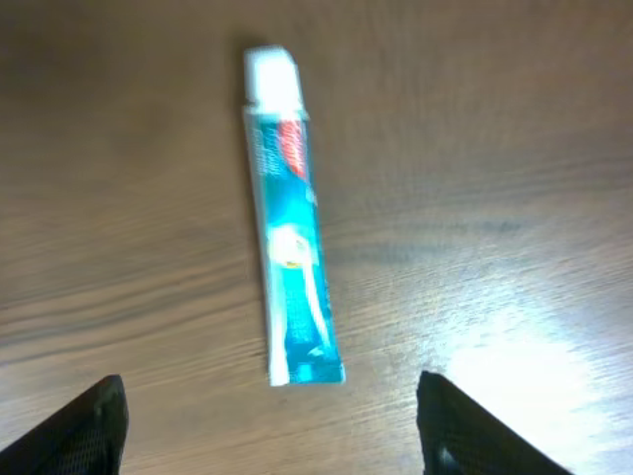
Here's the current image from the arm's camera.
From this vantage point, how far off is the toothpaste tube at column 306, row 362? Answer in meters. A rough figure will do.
0.21 meters from the camera.
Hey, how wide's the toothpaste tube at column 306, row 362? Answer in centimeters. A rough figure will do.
I'd put it at 3 centimeters.
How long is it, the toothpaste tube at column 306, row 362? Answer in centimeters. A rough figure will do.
It measures roughly 16 centimeters.
